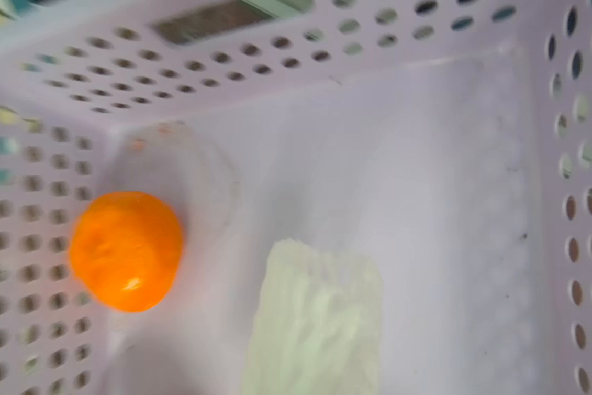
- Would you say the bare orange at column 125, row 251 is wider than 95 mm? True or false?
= False
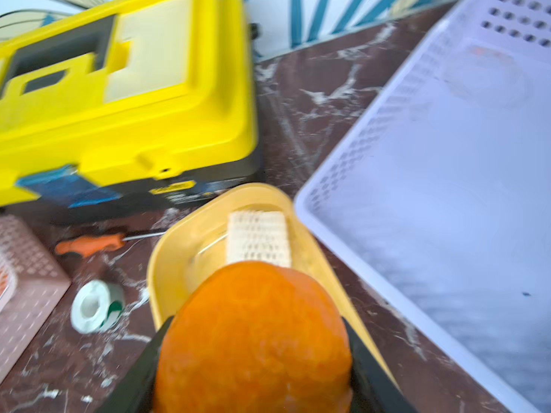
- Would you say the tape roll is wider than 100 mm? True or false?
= False
